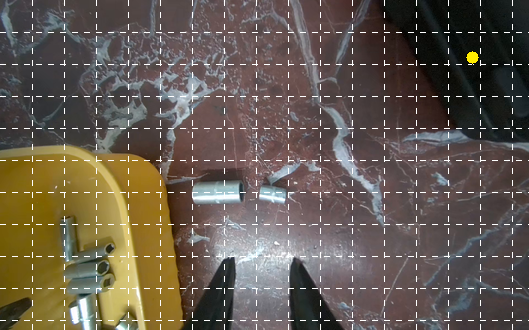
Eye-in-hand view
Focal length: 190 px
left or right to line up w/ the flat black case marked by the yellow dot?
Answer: The answer is right.
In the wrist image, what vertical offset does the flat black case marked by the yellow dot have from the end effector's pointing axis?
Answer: Around 90 millimeters up, I think.
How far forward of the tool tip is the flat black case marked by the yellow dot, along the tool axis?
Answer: That'd be 63 millimeters.
